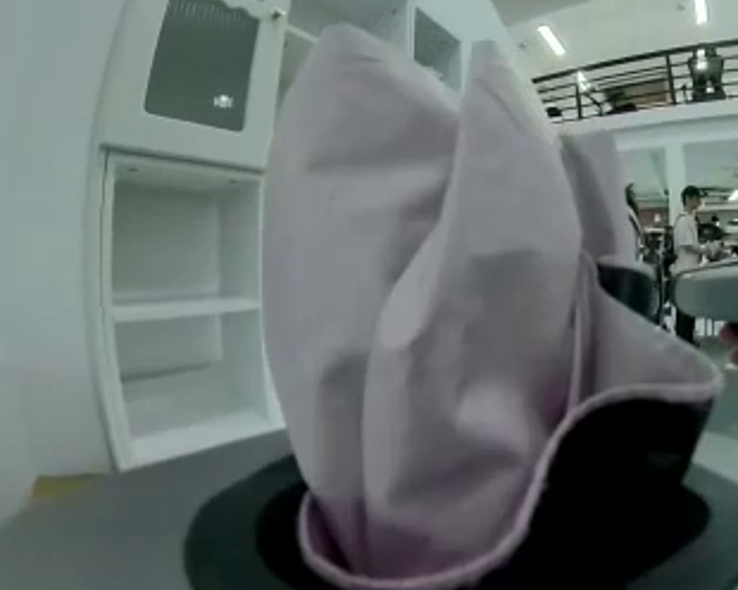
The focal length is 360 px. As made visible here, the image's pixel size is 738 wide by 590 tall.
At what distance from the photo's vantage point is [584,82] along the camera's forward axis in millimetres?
3260

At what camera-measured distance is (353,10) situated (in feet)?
3.058

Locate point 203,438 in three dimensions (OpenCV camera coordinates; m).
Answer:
(-0.317, 0.272, 0.680)

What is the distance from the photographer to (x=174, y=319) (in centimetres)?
81.8

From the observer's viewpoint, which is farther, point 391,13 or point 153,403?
point 391,13

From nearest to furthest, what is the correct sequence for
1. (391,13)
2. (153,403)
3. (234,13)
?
(234,13)
(153,403)
(391,13)

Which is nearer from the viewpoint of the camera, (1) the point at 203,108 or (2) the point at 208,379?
(1) the point at 203,108

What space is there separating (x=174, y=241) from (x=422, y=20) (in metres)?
0.949

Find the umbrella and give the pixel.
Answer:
[424, 336]

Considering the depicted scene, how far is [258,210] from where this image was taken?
2.225 ft

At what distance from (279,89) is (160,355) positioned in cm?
72.4

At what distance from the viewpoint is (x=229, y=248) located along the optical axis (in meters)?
0.802

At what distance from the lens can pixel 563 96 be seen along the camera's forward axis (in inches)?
139.24

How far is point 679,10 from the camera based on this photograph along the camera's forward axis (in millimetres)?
2987

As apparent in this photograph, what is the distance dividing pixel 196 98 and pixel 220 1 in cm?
20.1

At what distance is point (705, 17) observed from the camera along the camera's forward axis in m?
2.753

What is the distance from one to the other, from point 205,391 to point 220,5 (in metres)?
0.798

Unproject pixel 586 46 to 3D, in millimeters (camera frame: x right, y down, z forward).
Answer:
(3311, -3984, 4142)
